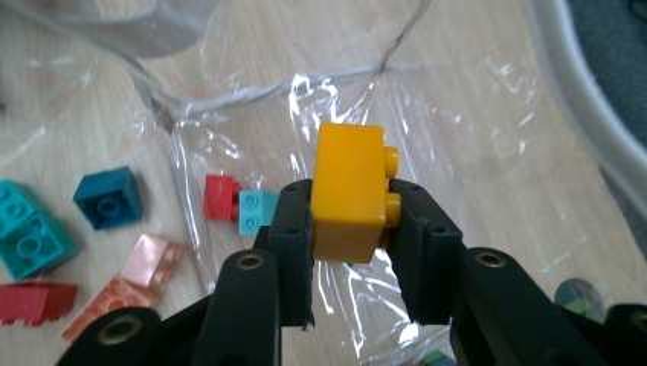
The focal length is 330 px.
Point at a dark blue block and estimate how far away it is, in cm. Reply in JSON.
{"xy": [106, 195], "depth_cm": 22.7}
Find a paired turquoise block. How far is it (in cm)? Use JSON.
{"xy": [257, 202], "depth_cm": 23.4}
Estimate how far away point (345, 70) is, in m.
0.298
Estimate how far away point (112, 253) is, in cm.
24.2
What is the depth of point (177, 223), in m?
0.253
